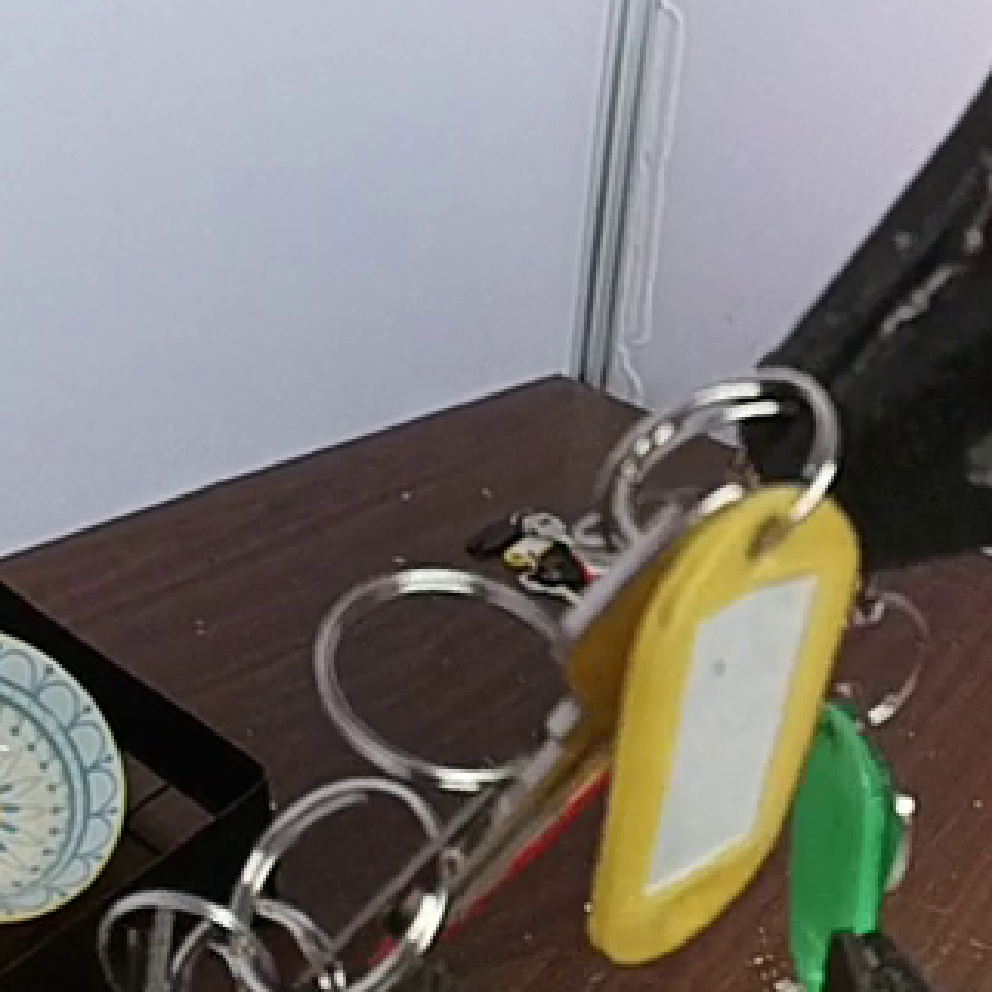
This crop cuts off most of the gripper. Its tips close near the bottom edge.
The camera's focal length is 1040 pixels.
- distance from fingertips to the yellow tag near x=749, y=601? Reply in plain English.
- Straight-line range from the fingertips to the yellow tag near x=749, y=601: 1.8 in.
